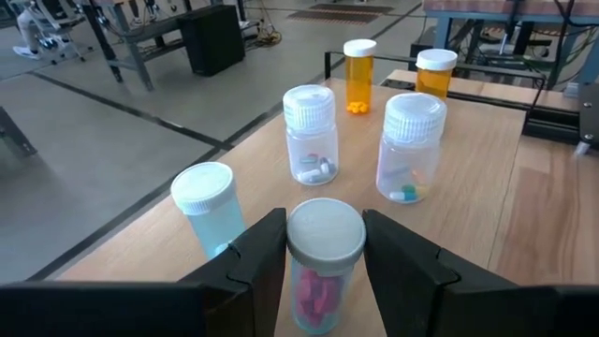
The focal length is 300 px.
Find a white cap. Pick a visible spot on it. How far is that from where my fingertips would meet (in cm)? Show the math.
Where the fingertips would meet: pixel (329, 224), depth ≈ 11.0 cm
White cap: pixel (325, 223), depth ≈ 10.1 cm
Ahead = object depth − fingertip depth = 10.1 − 11.0 = -0.9 cm
Right of the fingertips ≈ -0.2 cm
Down from the fingertips ≈ -0.2 cm
Straight-line distance = √(ahead² + right² + down²) = √((-0.9)² + (-0.2)² + (-0.2)²) = 0.9 cm
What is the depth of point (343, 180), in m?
0.209
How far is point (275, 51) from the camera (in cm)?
326.0
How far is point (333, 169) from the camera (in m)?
0.209
